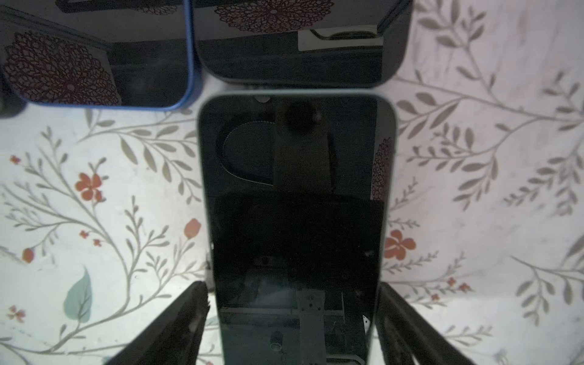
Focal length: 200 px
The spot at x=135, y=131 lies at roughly 3 inches from the camera.
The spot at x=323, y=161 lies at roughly 3 inches from the camera.
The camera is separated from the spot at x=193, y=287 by 3 inches.
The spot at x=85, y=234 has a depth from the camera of 4 inches.
